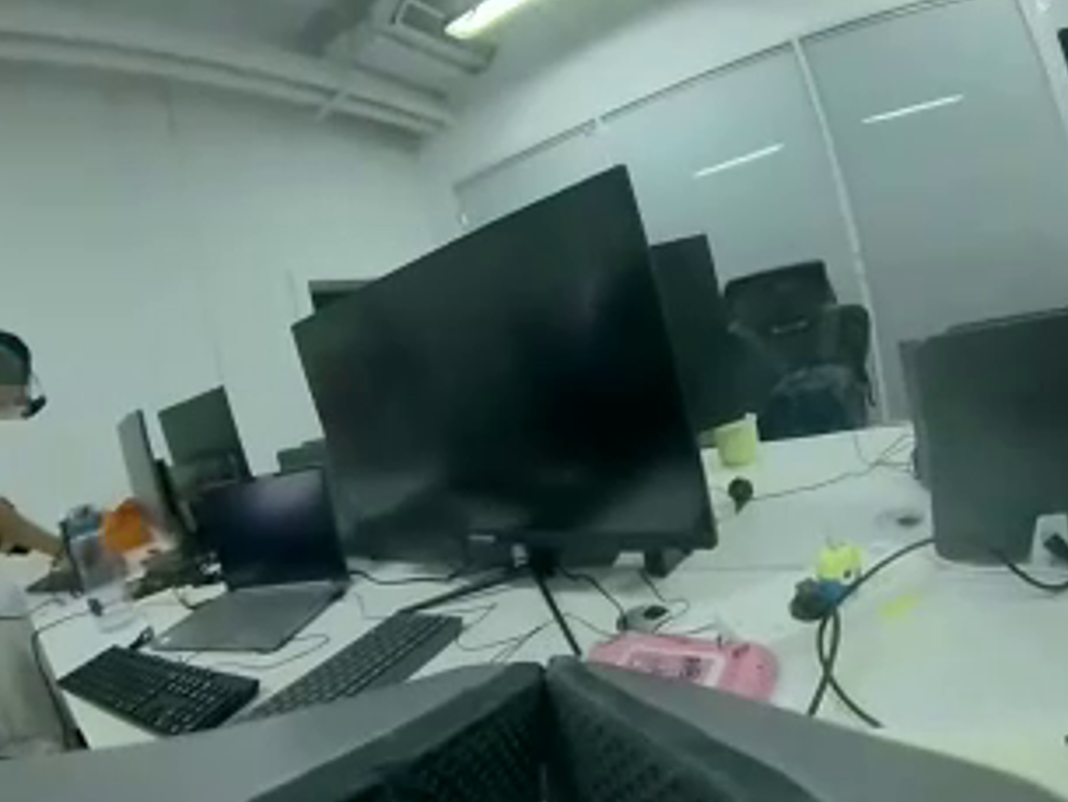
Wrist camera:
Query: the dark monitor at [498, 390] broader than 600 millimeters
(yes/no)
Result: No.
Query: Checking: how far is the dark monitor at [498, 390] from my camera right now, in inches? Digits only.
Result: 24.1
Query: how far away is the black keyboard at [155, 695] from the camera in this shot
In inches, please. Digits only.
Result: 22.8
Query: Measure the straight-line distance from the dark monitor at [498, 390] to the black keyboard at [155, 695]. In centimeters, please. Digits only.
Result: 62.9
